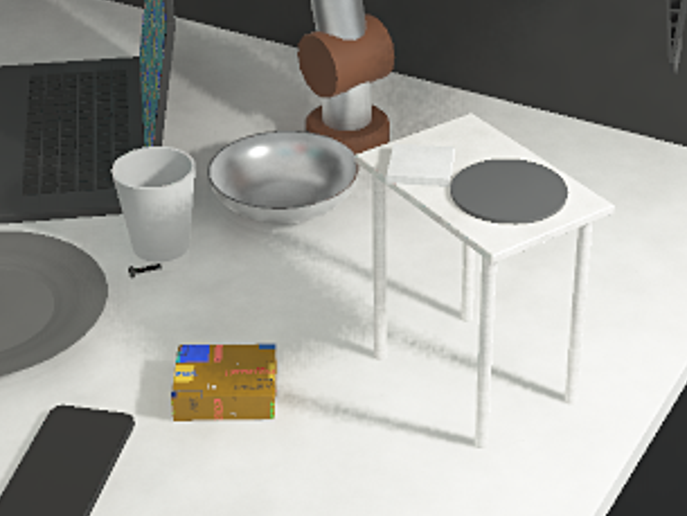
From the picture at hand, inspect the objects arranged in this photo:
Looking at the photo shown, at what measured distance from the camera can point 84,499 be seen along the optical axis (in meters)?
1.27

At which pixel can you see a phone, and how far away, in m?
(61, 476), 1.290 m

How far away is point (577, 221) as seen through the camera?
48.47 inches

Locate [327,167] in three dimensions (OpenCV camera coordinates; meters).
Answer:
(-0.017, -0.095, 1.668)

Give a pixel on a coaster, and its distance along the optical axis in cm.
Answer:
(510, 192), 125.8 cm

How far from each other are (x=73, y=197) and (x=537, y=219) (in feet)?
1.94

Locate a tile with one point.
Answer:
(422,165)

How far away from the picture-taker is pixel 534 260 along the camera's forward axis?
1.55 m

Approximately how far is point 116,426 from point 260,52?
0.71 meters

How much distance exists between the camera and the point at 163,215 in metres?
1.52

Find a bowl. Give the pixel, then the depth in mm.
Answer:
[282,176], 1676 mm

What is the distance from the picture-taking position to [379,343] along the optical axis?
1.41m

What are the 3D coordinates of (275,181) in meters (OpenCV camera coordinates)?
(-0.071, -0.081, 1.670)

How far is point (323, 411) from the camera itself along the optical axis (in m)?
1.36

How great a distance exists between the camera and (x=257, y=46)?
1939 millimetres

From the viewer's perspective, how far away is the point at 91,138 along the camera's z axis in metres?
1.73
